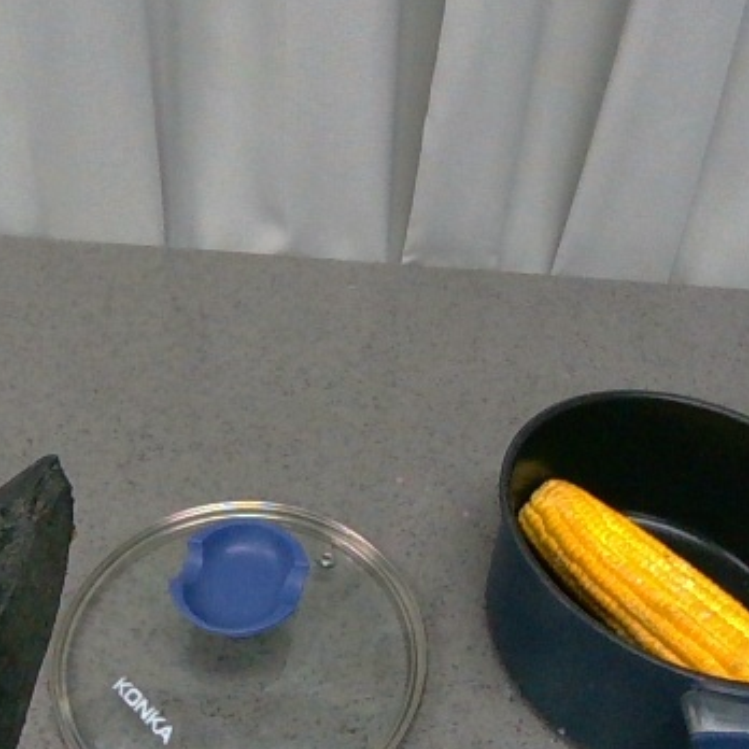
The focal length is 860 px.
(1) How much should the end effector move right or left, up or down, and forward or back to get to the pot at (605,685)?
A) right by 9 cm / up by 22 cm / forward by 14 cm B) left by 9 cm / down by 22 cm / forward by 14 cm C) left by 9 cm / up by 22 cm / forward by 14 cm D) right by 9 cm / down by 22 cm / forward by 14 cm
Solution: D) right by 9 cm / down by 22 cm / forward by 14 cm
